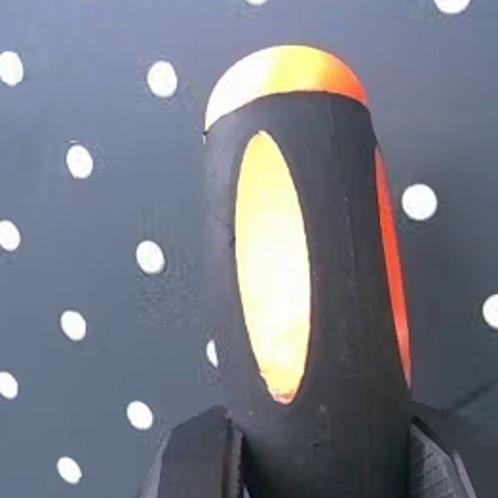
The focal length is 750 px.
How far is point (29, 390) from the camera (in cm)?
16.9
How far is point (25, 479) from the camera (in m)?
0.17
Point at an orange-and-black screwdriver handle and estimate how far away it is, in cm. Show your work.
Pixel: (303, 242)
Edge pixels: (230, 413), (407, 389)
Span in the image = sqrt((407 - 230)**2 + (413 - 389)**2) = 179 px
Physical span ~ 2.1 cm
Depth = focal length * physical span / span in the image = 750 * 2.1 / 179 = 8.8 cm
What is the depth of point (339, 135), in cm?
8.6
